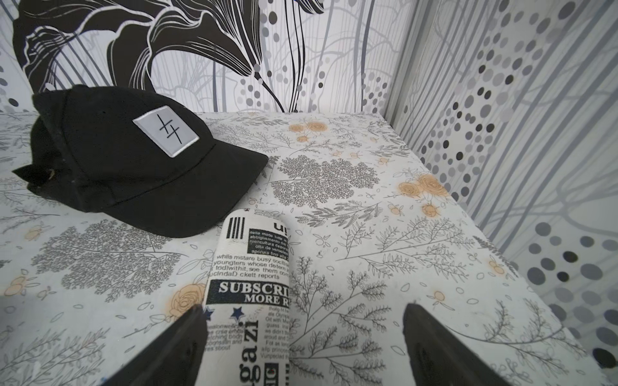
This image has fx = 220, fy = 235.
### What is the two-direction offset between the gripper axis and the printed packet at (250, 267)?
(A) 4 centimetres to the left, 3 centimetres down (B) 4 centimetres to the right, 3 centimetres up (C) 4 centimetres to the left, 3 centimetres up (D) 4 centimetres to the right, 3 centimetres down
A

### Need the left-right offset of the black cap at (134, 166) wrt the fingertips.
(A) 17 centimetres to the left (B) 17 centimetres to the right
A

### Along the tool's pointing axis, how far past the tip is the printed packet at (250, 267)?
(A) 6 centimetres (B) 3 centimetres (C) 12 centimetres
A

